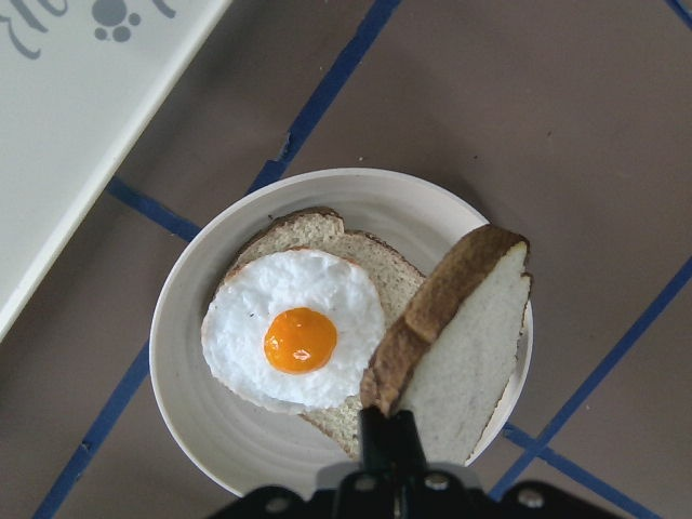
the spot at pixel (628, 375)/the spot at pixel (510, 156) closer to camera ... The spot at pixel (510, 156).
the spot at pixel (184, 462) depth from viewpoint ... 292 mm.
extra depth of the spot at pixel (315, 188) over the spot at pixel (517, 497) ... 128 mm.
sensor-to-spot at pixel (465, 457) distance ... 208 mm.
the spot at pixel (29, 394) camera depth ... 266 mm.
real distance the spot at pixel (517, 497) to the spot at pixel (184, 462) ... 239 mm.
